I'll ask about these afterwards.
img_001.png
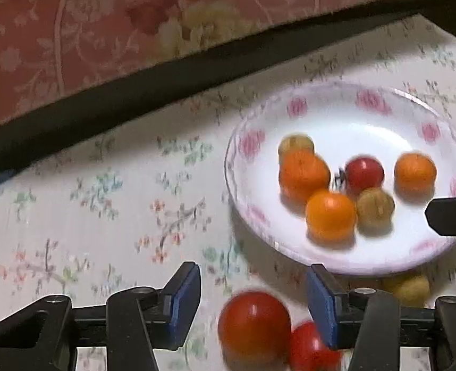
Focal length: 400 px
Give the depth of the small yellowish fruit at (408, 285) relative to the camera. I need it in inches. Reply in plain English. About 8.4 inches.
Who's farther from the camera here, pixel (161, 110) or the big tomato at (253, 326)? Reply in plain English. Pixel (161, 110) is the farther one.
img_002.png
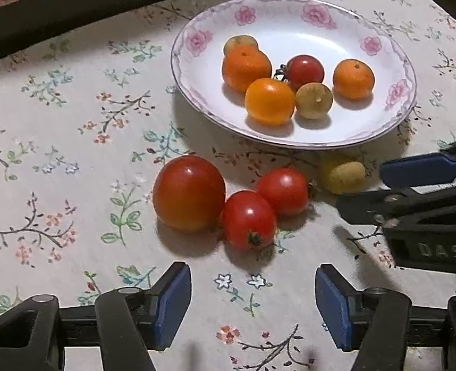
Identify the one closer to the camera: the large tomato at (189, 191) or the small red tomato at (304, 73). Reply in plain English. Pretty sure it's the large tomato.
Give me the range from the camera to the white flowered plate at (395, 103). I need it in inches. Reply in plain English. Roughly 10.4 inches from the viewpoint.
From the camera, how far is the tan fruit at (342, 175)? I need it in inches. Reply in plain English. Estimated at 9.2 inches.
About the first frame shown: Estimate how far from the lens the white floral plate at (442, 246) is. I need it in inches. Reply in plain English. About 8.3 inches from the camera.
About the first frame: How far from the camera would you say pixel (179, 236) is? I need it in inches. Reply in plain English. Somewhere near 11.2 inches.
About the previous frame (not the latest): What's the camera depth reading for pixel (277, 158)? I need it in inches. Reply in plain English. Maybe 12.1 inches.
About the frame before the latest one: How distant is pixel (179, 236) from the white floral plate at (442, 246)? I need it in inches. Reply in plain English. About 7.0 inches, straight-line.
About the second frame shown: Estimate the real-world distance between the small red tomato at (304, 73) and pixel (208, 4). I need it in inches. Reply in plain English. Around 6.2 inches.
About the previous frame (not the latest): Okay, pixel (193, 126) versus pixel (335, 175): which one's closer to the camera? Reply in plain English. Pixel (335, 175) is closer.
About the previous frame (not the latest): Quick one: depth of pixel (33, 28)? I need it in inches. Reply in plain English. Somewhere near 11.7 inches.
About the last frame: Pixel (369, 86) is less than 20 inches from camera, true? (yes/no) yes
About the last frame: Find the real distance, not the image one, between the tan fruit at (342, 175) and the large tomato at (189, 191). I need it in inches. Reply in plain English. Roughly 3.7 inches.
